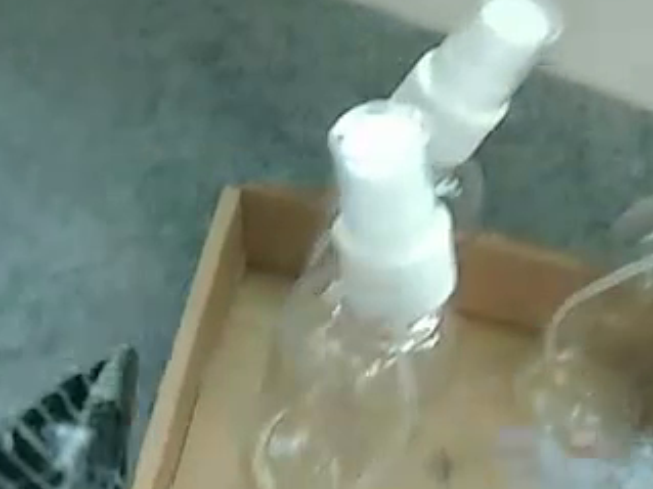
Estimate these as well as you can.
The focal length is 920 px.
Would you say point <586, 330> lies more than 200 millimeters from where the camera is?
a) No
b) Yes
b

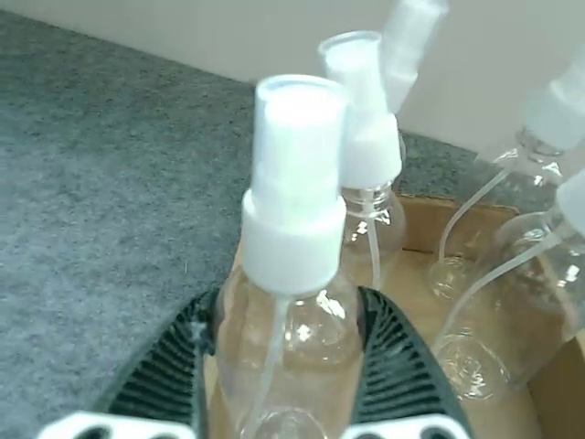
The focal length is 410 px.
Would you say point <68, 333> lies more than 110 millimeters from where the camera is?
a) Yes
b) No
a

